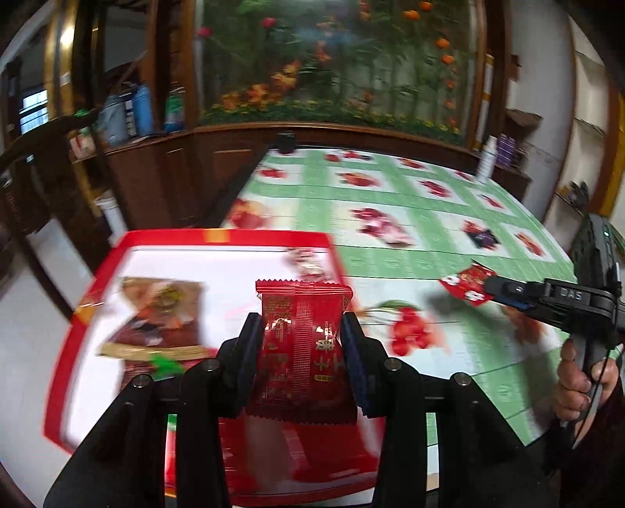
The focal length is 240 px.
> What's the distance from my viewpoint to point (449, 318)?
Its depth is about 23 centimeters.
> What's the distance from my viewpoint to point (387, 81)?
Its depth is about 109 centimeters.
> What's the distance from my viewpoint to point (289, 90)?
Its depth is about 113 centimeters.
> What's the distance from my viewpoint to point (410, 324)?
Its depth is about 22 centimeters.
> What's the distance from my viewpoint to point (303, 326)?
Its depth is about 11 centimeters.
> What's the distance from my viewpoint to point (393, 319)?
Its depth is about 23 centimeters.
